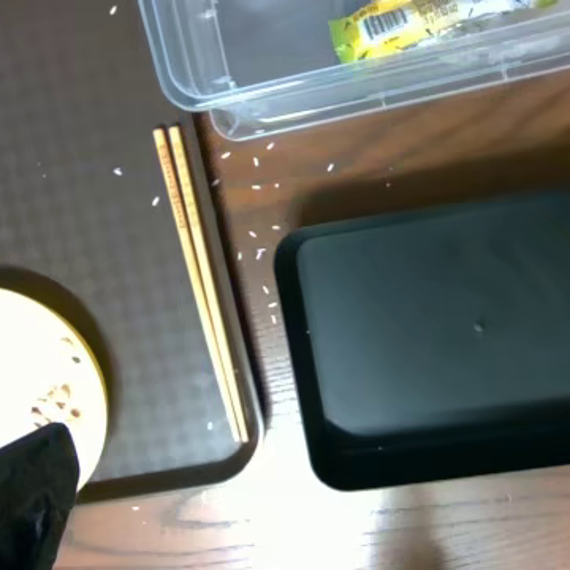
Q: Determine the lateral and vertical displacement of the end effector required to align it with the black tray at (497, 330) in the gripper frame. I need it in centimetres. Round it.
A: right 12 and down 11
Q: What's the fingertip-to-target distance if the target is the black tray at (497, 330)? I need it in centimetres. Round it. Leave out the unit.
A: 30
